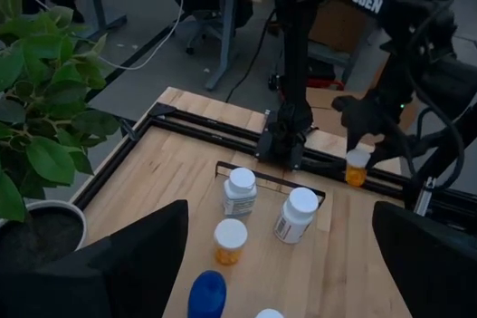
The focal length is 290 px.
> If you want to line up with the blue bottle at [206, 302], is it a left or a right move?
left
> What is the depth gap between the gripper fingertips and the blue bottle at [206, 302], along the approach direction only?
5.9 inches
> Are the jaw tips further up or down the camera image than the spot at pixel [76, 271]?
up
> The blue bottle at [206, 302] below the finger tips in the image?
yes
